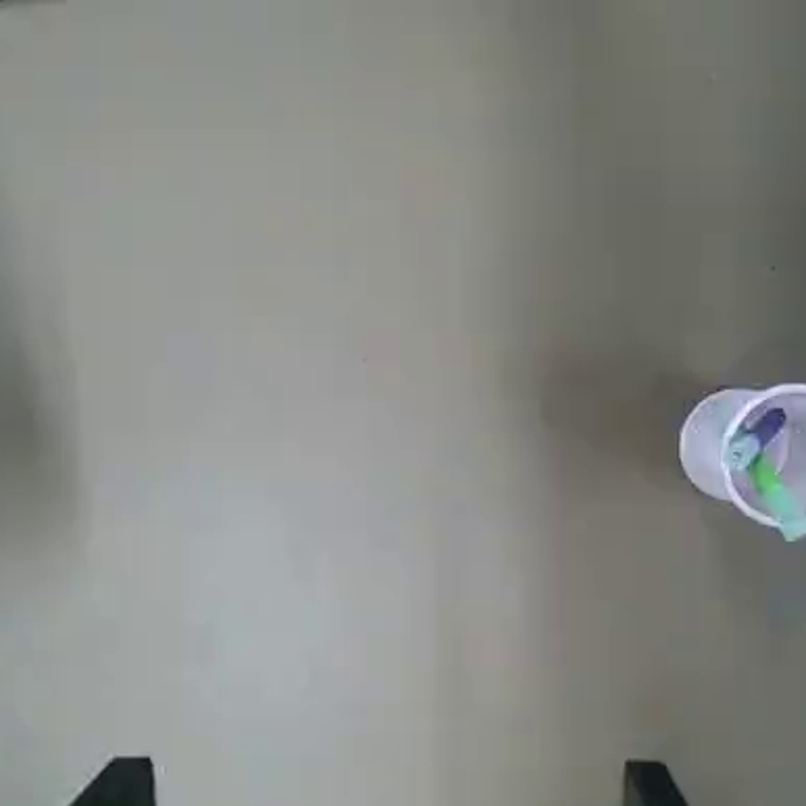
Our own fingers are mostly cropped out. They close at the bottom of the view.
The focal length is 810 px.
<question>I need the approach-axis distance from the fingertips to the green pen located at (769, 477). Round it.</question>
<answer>Roughly 39 cm.</answer>
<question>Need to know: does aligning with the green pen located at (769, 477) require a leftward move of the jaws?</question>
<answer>No.</answer>
